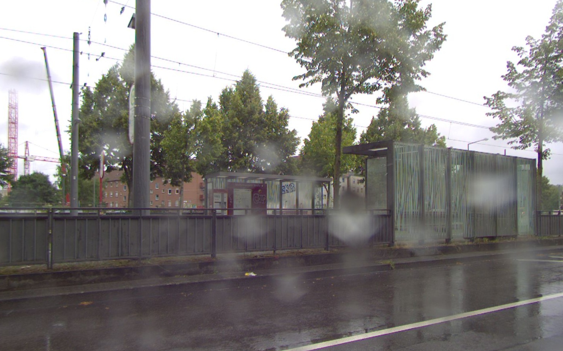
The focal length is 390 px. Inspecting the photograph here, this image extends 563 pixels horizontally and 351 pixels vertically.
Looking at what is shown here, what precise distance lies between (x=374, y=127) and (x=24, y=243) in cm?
4311

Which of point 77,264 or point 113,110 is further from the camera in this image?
point 113,110

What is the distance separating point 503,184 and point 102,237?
12.7 metres

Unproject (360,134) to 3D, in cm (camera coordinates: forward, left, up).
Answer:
(4611, -897, 449)

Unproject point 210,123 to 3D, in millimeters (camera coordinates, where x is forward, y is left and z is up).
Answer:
(19707, 3627, 2515)

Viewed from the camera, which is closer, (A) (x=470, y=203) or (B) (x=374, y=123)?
(A) (x=470, y=203)

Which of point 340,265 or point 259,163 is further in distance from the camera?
point 259,163

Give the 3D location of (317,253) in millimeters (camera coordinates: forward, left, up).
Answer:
(8730, -784, -1662)

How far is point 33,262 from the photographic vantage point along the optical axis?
5.92 meters

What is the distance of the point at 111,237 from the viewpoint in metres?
6.51

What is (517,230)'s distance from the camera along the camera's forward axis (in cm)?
1378

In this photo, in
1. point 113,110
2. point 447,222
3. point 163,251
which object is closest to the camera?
point 163,251

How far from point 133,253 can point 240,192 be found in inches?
590

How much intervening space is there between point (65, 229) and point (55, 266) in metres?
0.59

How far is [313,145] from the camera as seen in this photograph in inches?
950

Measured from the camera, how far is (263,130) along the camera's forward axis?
3175cm

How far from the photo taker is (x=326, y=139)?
78.3ft

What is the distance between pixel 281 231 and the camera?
333 inches

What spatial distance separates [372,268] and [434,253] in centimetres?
259

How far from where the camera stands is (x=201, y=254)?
7332 millimetres

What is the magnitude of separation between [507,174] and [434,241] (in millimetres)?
4692

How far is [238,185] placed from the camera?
71.0 feet

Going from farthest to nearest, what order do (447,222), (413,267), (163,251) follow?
(447,222) → (413,267) → (163,251)
